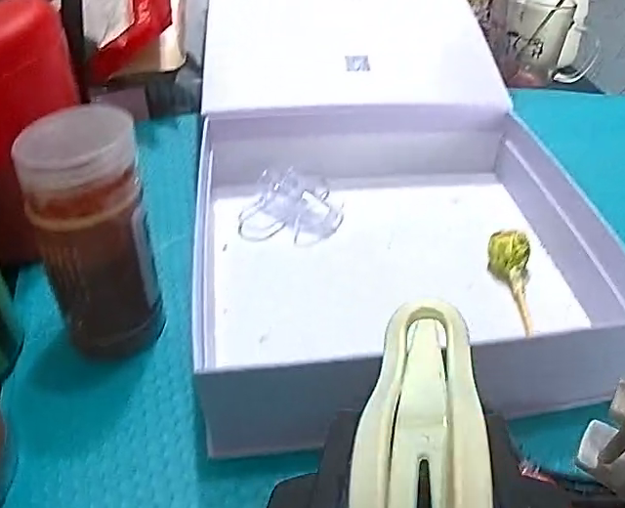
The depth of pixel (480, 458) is 8.8 centimeters.
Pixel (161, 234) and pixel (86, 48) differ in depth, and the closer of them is pixel (161, 234).
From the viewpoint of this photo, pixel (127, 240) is 27.1 centimeters away.
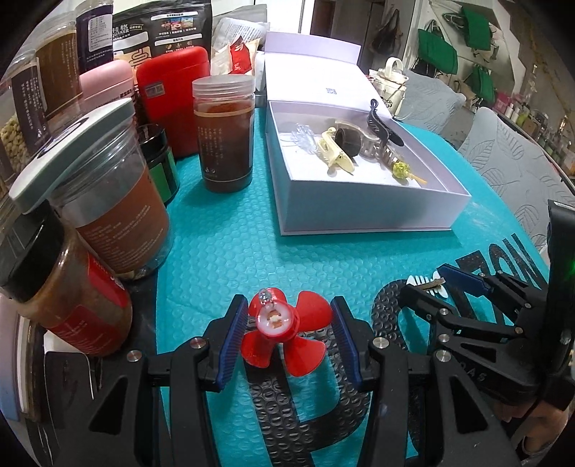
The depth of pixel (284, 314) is 9.5 centimeters.
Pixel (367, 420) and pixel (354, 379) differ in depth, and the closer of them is pixel (354, 379).
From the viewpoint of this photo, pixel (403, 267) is 18.6 centimeters away.
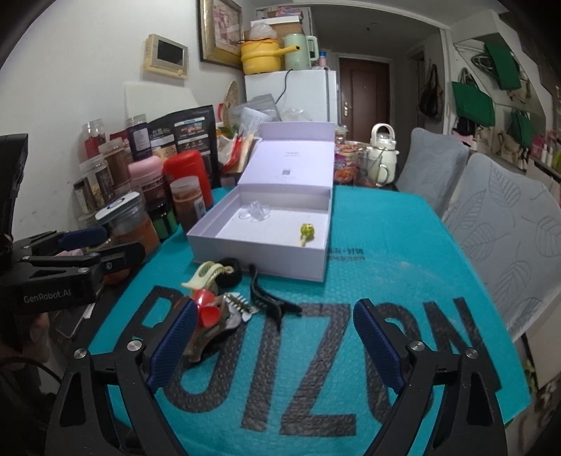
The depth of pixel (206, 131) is 52.7 centimeters.
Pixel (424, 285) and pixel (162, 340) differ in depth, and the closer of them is pixel (162, 340).
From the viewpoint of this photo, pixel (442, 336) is 19.9 centimeters away.
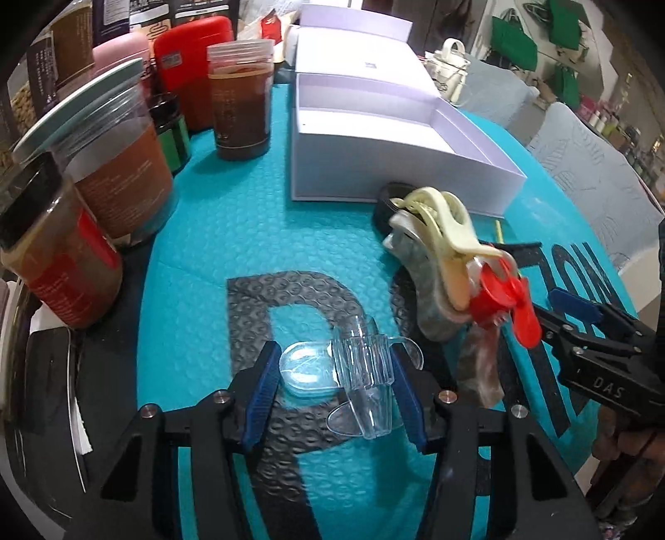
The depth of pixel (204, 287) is 14.3 centimeters.
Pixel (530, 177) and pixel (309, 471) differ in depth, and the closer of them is pixel (309, 471).
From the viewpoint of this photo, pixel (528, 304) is 9.5 centimeters away.
